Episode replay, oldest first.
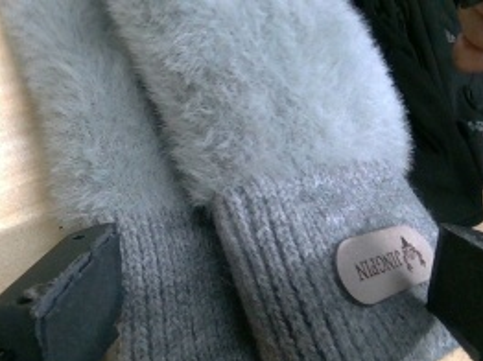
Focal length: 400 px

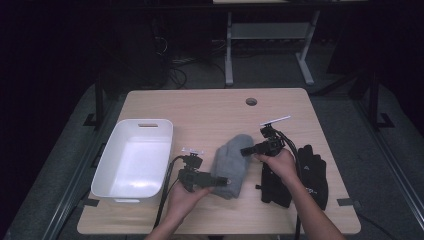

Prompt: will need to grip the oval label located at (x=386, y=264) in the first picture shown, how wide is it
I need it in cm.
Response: 2.7

